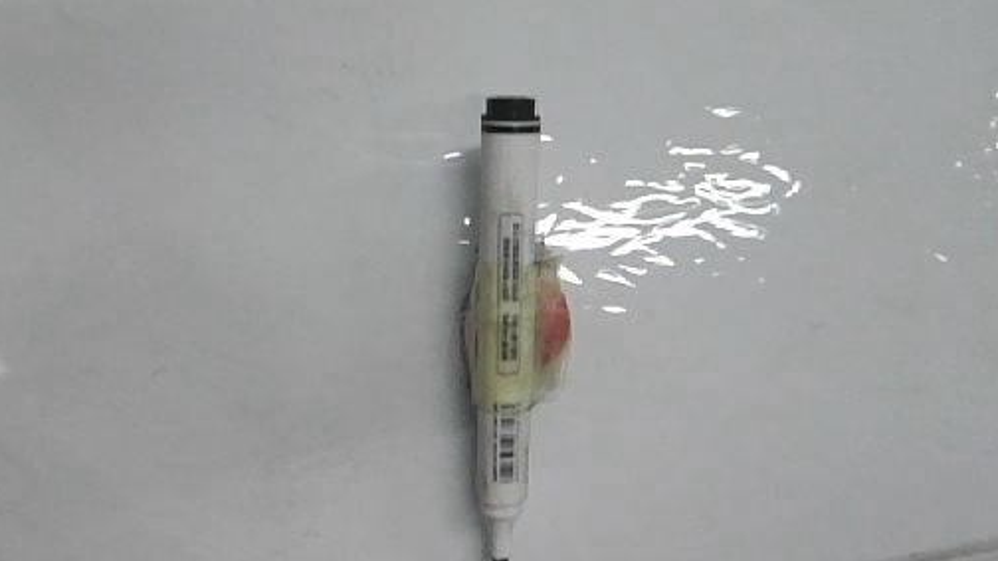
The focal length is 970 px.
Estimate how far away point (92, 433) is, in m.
0.282
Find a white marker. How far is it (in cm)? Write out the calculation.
Location: (507, 369)
Edges: (475, 337), (535, 338)
Span in the image = sqrt((535 - 475)**2 + (338 - 337)**2) = 60 px
Physical span ~ 1.6 cm
Depth = focal length * physical span / span in the image = 970 * 1.6 / 60 = 25.9 cm
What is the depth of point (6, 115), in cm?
26.2
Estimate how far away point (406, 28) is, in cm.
26.4
